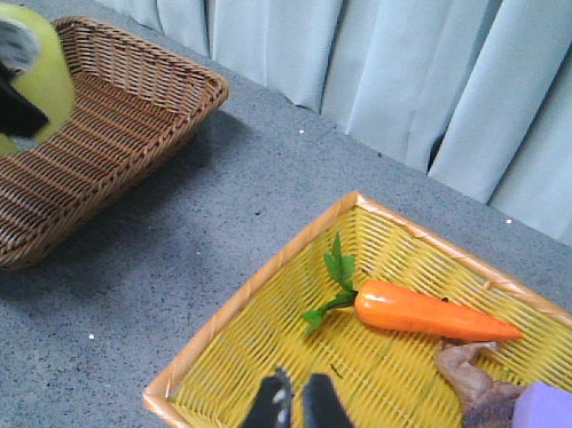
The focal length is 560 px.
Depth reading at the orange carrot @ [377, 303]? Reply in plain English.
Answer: The orange carrot @ [377, 303] is at a depth of 483 millimeters.
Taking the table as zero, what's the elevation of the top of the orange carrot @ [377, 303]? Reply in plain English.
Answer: The top of the orange carrot @ [377, 303] is 53 millimeters above the table.
